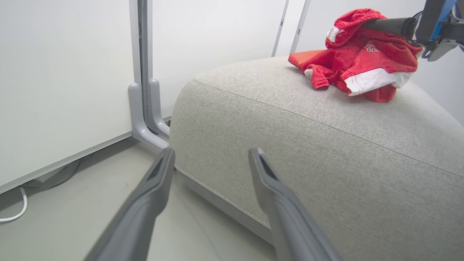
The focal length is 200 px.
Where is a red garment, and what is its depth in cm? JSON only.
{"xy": [367, 63], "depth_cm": 30.2}
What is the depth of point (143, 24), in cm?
55.1
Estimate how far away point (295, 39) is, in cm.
130.0
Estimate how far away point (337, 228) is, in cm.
29.0
